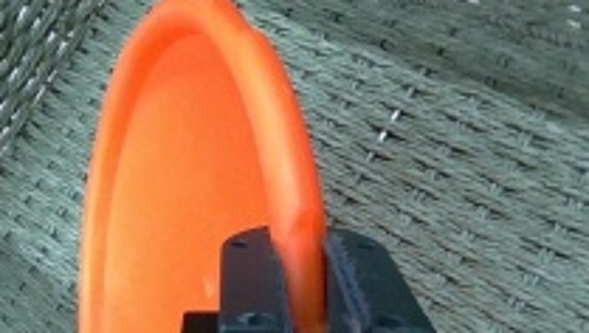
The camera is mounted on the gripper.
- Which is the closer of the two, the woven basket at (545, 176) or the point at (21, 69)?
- The woven basket at (545, 176).
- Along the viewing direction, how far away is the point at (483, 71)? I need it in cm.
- Roughly 25.7 centimeters.
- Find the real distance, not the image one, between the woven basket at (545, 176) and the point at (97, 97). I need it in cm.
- Roughly 21.9 centimeters.
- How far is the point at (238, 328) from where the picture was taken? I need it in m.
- Roughly 0.075 meters.
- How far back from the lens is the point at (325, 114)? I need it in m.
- Roughly 0.274 meters.
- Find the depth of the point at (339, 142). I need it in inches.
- Roughly 10.5 inches.
